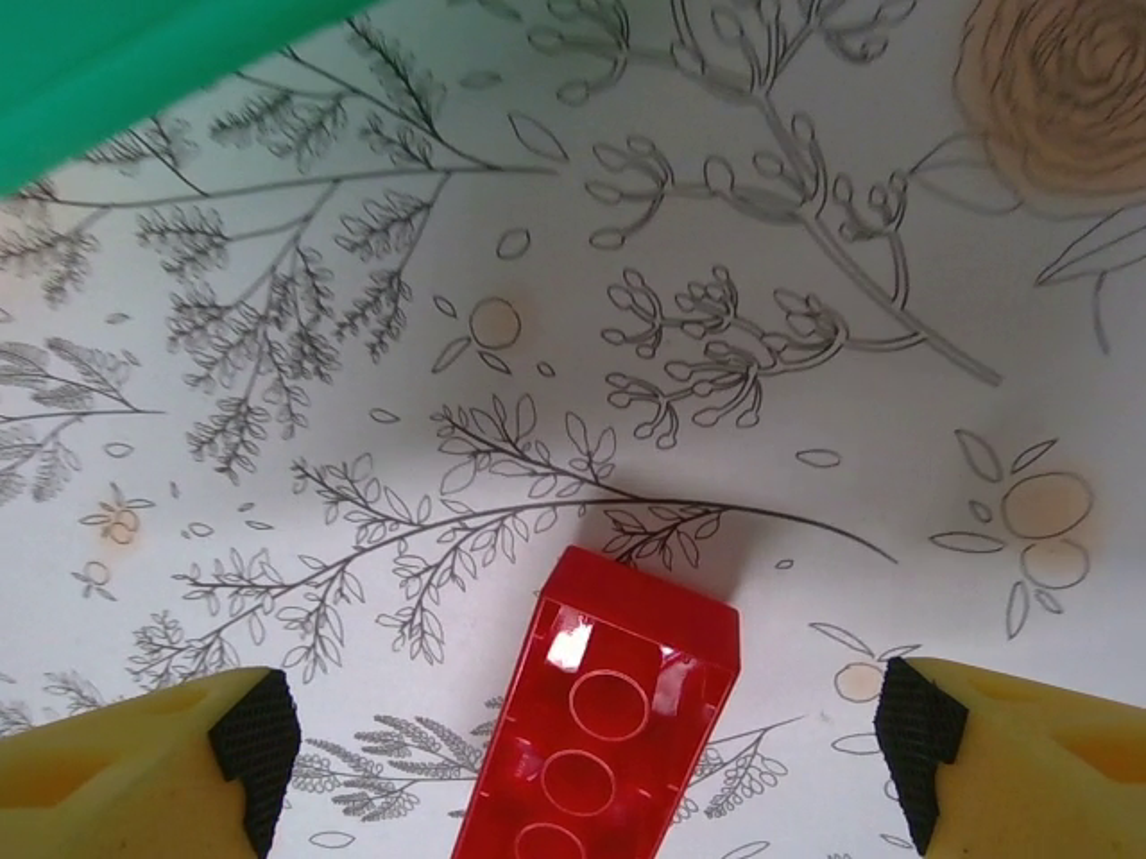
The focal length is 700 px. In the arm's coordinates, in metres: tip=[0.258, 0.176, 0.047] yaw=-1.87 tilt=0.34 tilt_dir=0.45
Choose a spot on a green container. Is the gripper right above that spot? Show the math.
Green container: at (94, 67)
Spot straight below the gripper: (606, 646)
Error right in the picture ≈ -0.062 m
Error up in the picture ≈ 0.082 m
Picture right, in the arm's axes = (cos(yaw), sin(yaw)) = (cos(-1.87), sin(-1.87)) = (-0.295, -0.956)
Picture up, in the arm's axes = (-sin(yaw), cos(yaw)) = (0.956, -0.295)
Move = error right × picture right + error up × picture up = -0.062 × (-0.295, -0.956) + 0.082 × (0.956, -0.295) = (0.097, 0.035) m
New position = tip + move = (0.258, 0.176) + (0.097, 0.035) = (0.355, 0.211) m
Length of the move = √(0.097² + 0.035²) = 0.103 m
Lined up (within 0.02 m)? 0.103 ≥ 0.02, so no
